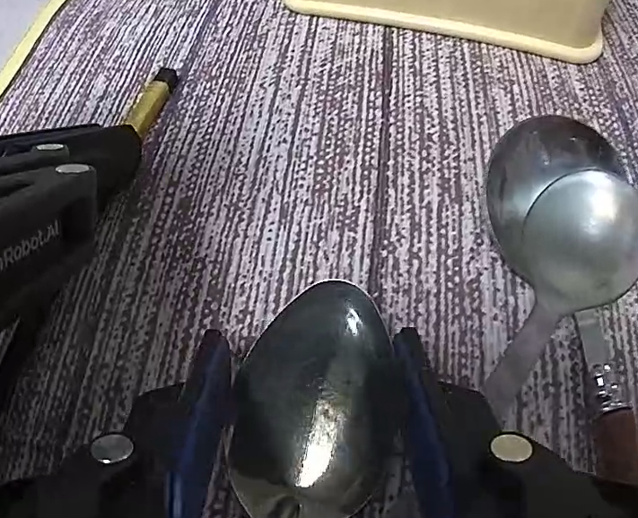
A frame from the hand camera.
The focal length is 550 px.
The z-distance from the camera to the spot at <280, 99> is 18.1 centimetres.
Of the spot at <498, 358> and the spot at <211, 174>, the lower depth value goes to the spot at <498, 358>.
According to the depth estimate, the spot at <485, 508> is 7.3 centimetres from the camera.
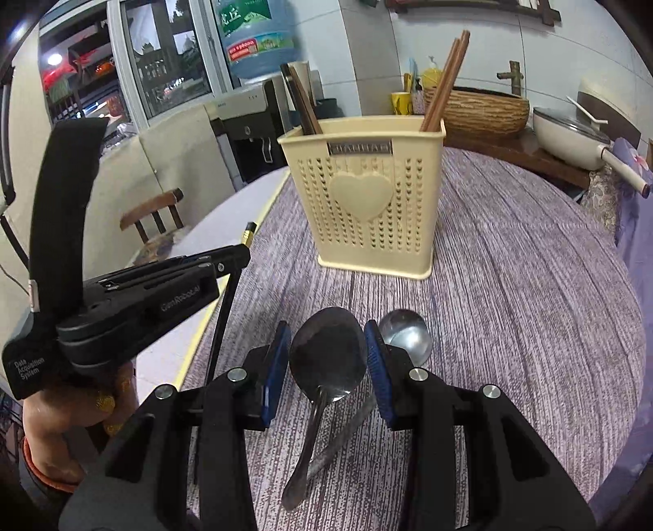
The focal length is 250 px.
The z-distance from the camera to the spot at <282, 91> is 66.2 centimetres.
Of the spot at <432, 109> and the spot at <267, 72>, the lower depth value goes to the spot at <432, 109>.
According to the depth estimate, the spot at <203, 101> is 78.6 centimetres from the camera.
